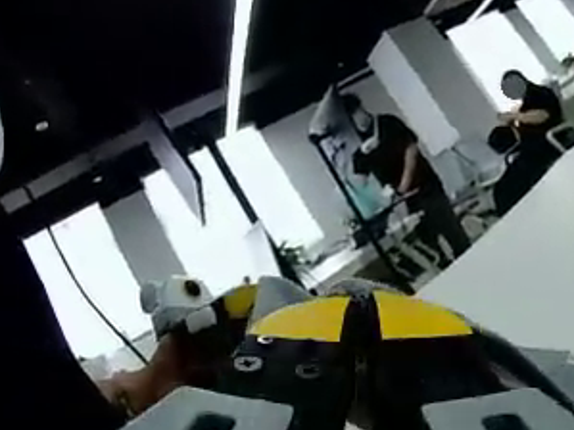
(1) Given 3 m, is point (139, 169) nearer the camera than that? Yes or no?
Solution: No.
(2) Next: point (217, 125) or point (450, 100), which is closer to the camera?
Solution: point (450, 100)
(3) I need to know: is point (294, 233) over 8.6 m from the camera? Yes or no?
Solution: No.
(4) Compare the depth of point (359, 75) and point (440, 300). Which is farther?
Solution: Looks like point (359, 75).
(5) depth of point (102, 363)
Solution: It's 3.95 m away.
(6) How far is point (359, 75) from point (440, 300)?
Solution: approx 4.92 m
